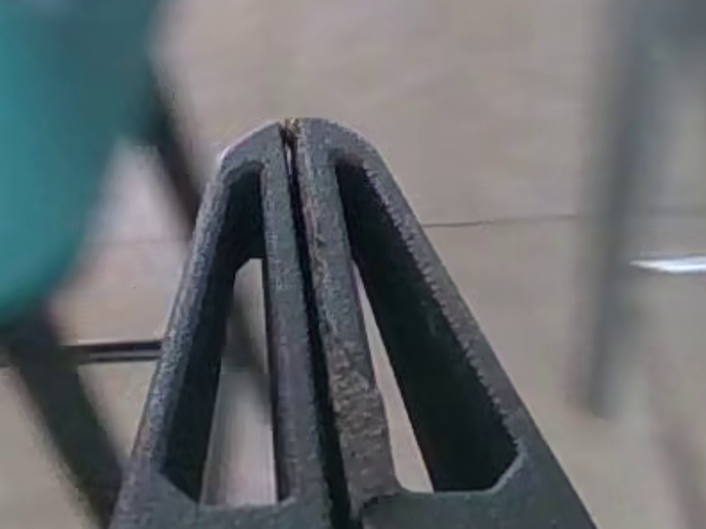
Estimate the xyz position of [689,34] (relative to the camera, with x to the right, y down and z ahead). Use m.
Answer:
(0.161, -0.113, 0.578)

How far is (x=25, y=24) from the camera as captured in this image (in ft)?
1.459

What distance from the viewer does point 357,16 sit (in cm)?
163.1

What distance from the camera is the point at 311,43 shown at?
5.249 feet

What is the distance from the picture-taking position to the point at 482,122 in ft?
4.722

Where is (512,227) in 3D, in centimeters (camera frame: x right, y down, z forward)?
(17.1, -4.3, 130.3)

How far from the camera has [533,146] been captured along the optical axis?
1.396 meters

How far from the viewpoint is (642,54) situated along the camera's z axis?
79.7 centimetres

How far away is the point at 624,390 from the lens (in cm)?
113.7

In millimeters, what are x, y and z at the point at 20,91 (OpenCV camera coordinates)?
(-136, -71, 453)

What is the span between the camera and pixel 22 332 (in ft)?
1.894

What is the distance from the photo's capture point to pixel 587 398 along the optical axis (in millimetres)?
1111
